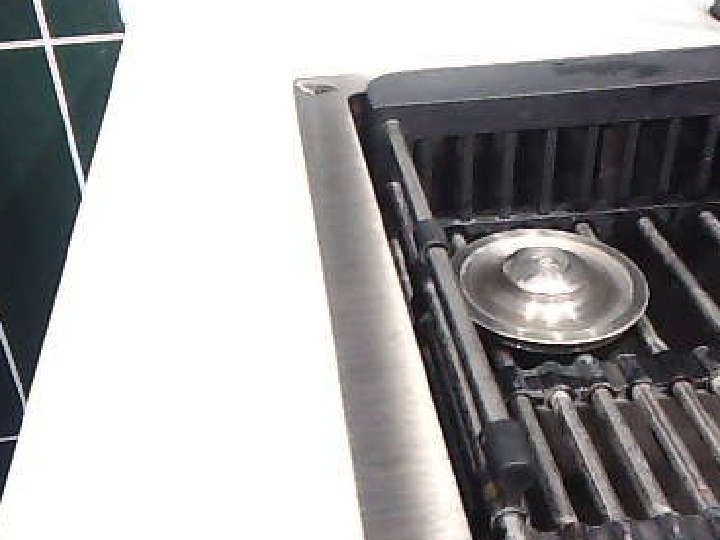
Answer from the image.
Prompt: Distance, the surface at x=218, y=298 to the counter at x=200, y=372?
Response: 1.4 in

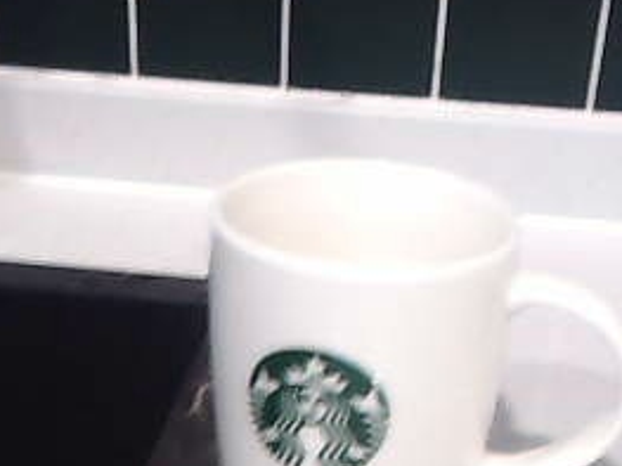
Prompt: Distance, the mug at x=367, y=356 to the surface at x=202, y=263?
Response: 8.8 in

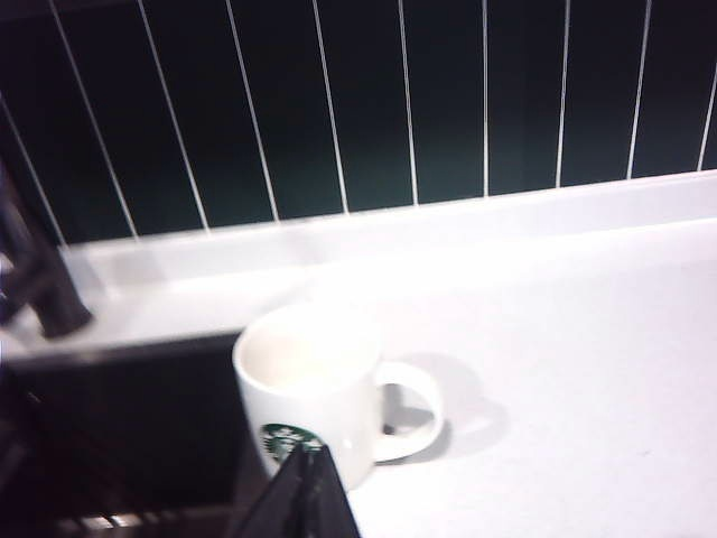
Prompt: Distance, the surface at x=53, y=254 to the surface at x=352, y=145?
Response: 12.1 in

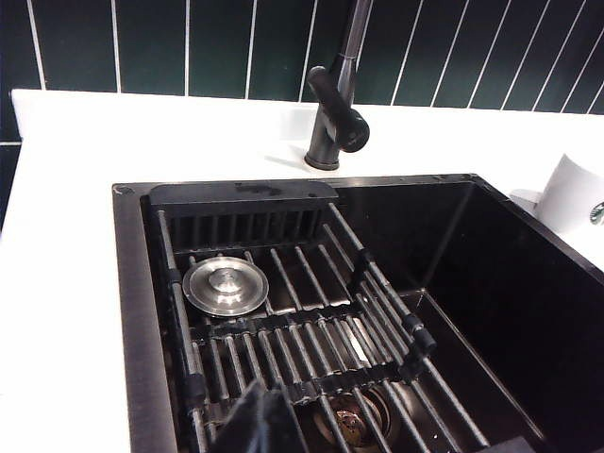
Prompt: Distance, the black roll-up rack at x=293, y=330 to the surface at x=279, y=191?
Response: 6.4 in

